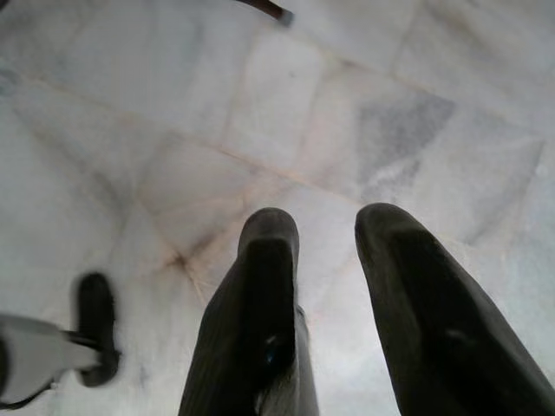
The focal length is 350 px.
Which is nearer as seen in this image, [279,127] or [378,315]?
[378,315]

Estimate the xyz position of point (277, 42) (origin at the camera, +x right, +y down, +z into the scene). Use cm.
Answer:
(-0.1, -30.9, 66.4)

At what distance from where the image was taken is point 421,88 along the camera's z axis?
65.2 cm

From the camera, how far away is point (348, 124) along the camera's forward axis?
651mm

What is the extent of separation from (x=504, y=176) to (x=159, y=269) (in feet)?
2.139

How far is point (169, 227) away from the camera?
0.642 metres

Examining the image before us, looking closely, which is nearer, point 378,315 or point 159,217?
point 378,315

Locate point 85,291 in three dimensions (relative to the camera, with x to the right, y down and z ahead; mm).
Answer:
(-340, 152, 622)

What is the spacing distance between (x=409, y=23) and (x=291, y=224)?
0.709 meters

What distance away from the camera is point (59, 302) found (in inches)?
24.94

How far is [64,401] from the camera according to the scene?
62.3 centimetres

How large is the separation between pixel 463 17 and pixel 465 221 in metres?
0.385

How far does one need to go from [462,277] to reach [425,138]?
0.644 m

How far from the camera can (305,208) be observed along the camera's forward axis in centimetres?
64.2

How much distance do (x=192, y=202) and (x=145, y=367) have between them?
30.5 cm

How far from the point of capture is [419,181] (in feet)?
2.107

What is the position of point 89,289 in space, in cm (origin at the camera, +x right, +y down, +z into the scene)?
(-33.2, 14.7, 62.1)

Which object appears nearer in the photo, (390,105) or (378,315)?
(378,315)

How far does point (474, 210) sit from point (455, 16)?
0.369 m

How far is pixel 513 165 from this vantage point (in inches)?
25.26

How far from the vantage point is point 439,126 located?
64.7cm
